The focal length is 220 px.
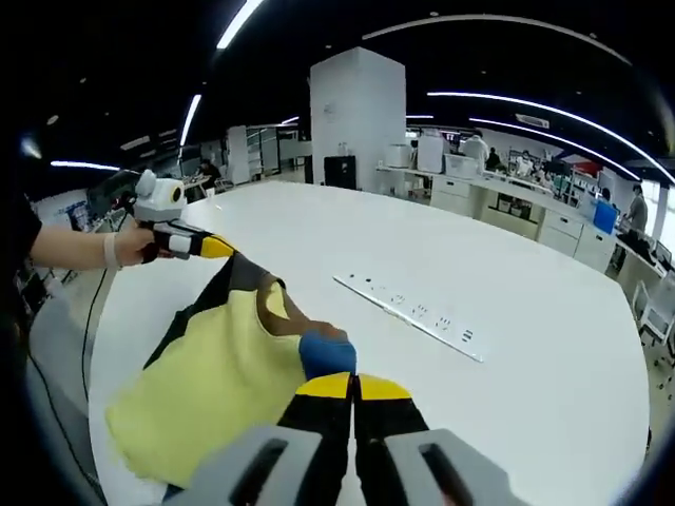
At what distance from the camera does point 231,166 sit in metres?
4.541

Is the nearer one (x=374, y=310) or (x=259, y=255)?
(x=374, y=310)

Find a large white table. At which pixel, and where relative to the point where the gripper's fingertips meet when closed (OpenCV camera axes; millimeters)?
(506,264), offset (372, -70, 317)

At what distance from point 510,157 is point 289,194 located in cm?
572.8

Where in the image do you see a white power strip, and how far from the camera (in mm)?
(411, 313), 326 mm

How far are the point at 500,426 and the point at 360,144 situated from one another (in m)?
2.844

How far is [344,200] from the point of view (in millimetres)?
937

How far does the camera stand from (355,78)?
2022 millimetres

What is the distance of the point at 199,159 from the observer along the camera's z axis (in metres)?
4.294

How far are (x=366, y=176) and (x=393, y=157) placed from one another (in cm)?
48.6

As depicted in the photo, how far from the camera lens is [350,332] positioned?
0.298 metres

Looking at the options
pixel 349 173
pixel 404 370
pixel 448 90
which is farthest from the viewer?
pixel 448 90

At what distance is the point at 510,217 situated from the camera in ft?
10.985

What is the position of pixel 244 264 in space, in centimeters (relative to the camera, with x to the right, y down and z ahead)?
(-13.7, -0.8, 26.9)

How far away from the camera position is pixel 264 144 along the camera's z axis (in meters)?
5.002

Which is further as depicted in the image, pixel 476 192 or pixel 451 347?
pixel 476 192

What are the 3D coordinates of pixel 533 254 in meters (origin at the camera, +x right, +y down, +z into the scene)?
(0.536, -0.045, 0.486)

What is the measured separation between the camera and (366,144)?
2437mm

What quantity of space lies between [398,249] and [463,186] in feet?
5.660
